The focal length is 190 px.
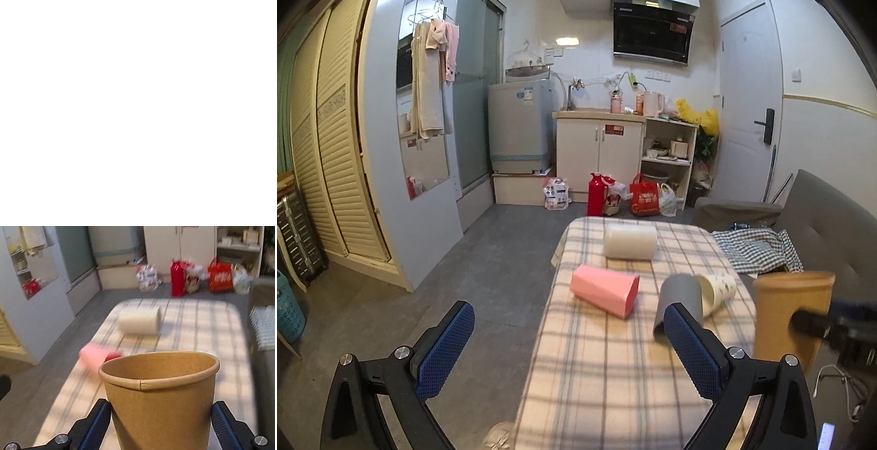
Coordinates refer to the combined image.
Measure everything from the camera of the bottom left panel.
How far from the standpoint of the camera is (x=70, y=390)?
37.4 cm

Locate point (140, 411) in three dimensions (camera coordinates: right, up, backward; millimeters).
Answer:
(1, -37, -88)

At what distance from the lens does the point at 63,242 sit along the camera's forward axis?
4.784ft

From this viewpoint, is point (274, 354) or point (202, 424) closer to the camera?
point (202, 424)

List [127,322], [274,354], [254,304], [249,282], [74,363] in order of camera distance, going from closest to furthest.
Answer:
[127,322] < [274,354] < [254,304] < [74,363] < [249,282]

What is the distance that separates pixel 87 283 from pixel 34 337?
2.946 ft

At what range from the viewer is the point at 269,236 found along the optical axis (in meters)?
1.307

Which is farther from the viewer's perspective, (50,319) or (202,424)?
(50,319)

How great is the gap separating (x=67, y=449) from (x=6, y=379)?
13.0cm

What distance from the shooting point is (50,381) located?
110.4 centimetres

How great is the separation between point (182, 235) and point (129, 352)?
1.582 m

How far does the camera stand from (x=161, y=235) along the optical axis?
1.624m

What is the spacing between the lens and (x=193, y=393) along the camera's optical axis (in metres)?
0.086

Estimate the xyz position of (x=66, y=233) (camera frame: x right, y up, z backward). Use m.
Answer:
(-0.692, 0.988, -1.461)

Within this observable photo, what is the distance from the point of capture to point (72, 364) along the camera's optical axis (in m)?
1.198

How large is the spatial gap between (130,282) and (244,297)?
47.11 inches

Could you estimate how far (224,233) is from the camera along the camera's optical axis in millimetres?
1546
